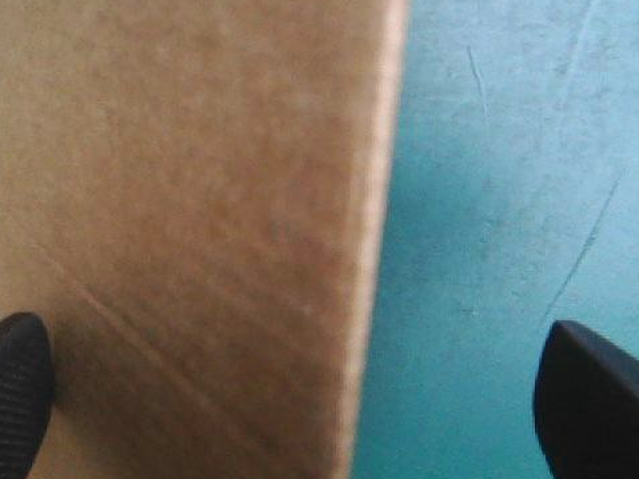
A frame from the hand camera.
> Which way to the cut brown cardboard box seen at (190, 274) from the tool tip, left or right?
left
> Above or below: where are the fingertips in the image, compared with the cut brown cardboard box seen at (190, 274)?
below
